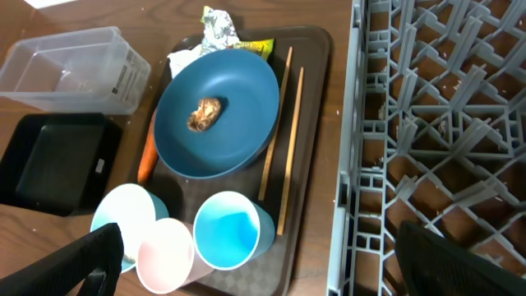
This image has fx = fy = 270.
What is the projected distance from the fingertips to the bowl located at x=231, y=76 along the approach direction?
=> Approximately 0.362 meters.
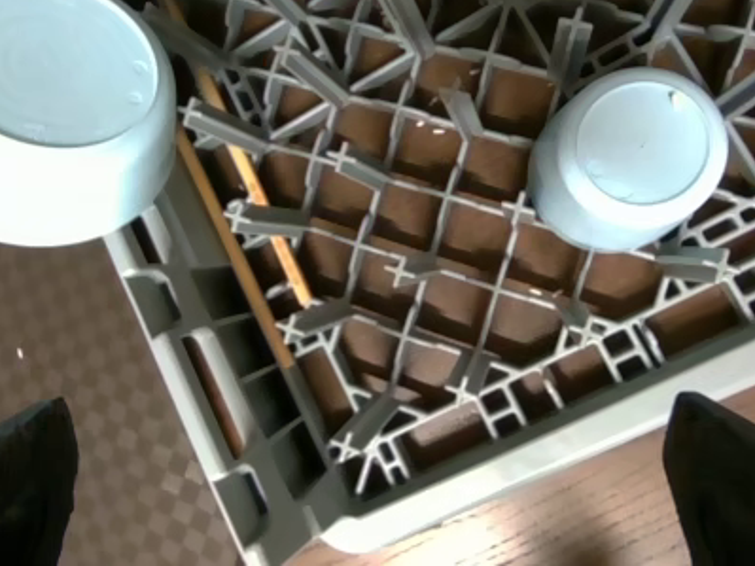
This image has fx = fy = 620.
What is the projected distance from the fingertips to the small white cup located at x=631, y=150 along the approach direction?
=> Approximately 0.133 meters.
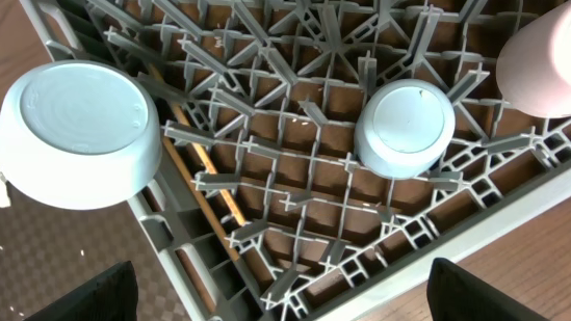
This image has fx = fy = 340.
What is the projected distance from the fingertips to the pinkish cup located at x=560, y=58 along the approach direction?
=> Approximately 0.118 meters.
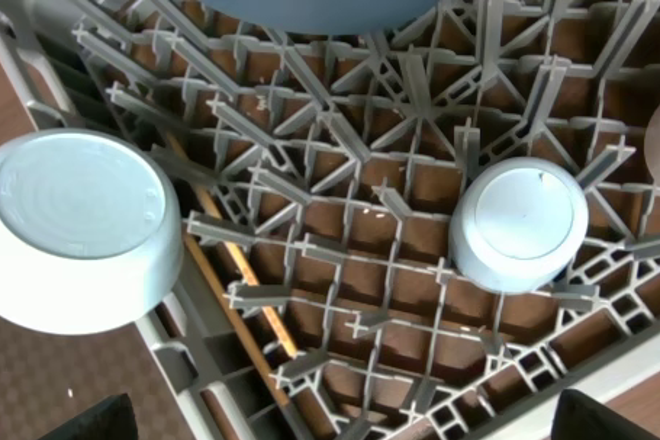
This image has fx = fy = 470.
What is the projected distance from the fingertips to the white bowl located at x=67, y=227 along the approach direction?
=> Approximately 0.147 meters.
